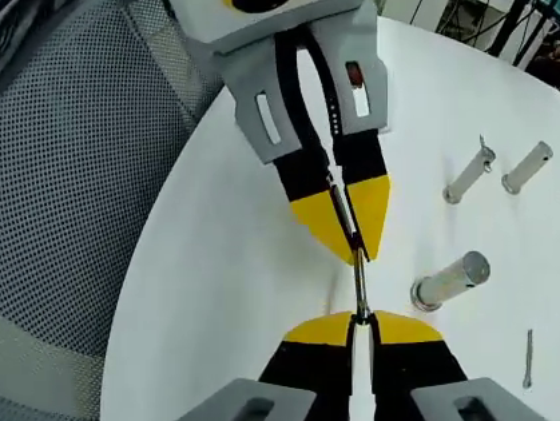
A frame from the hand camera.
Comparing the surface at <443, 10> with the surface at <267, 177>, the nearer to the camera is the surface at <267, 177>.
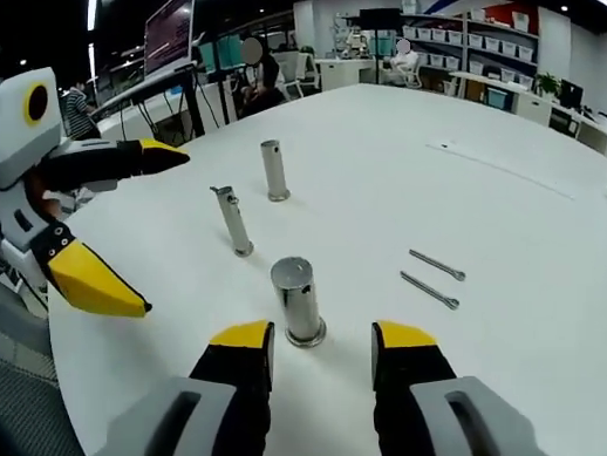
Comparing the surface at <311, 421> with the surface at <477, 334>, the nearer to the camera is the surface at <311, 421>.
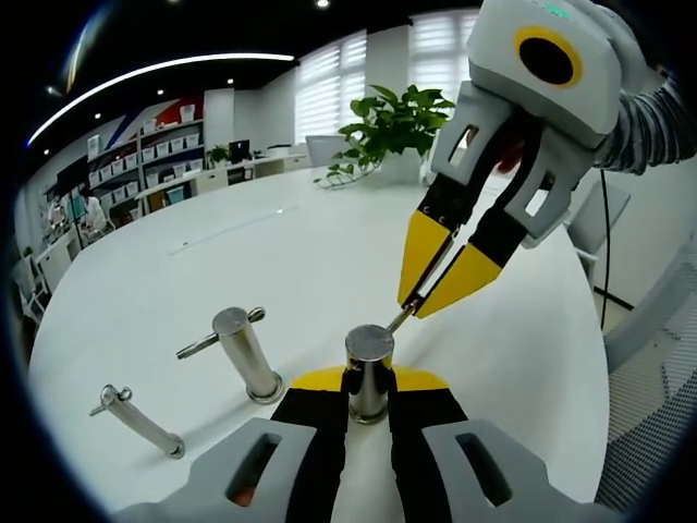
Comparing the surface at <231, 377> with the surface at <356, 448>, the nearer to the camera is the surface at <356, 448>.
